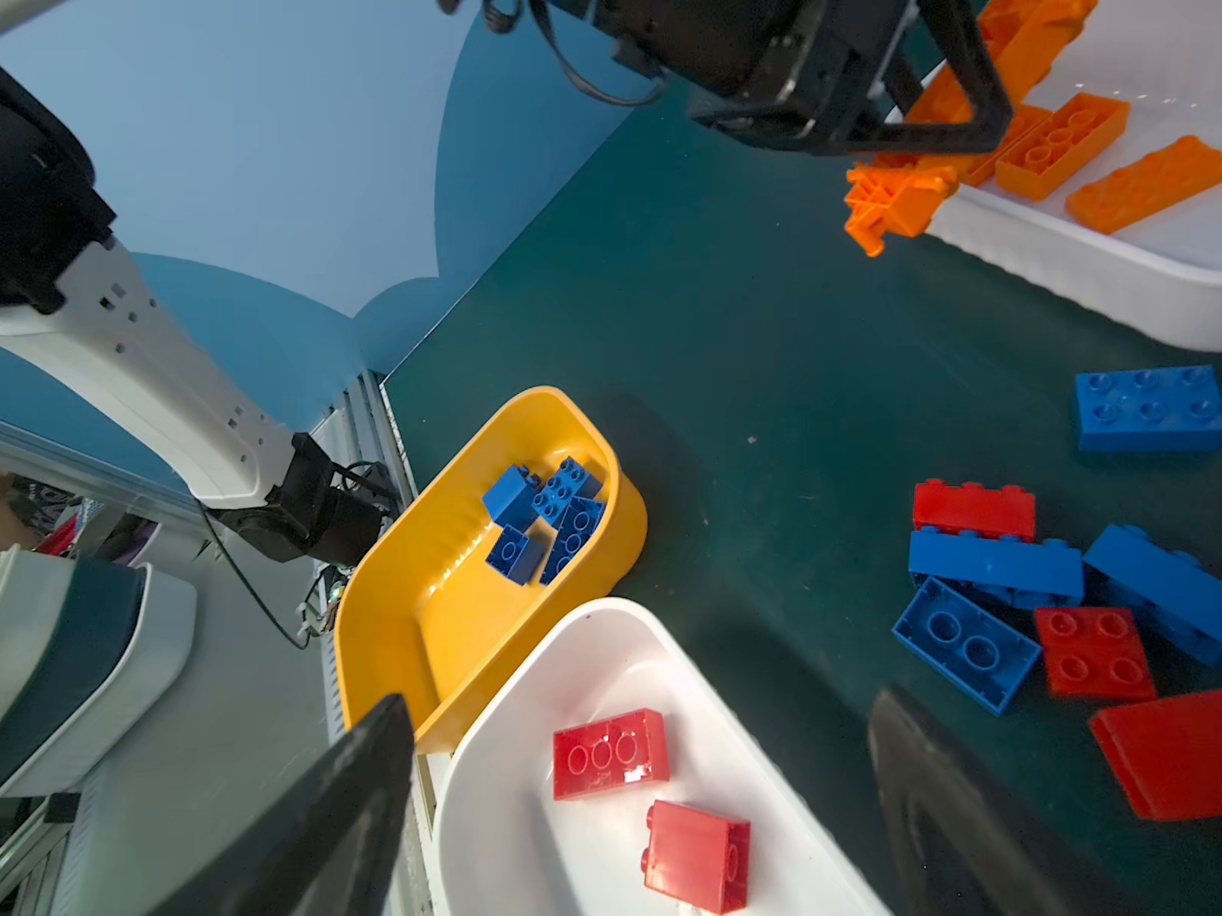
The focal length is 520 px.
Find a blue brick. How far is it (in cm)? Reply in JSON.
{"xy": [950, 634], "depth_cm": 24.2}
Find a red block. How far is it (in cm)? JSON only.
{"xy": [1190, 758], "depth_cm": 17.6}
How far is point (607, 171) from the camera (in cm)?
67.3
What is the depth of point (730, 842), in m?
0.243
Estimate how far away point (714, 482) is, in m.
0.362
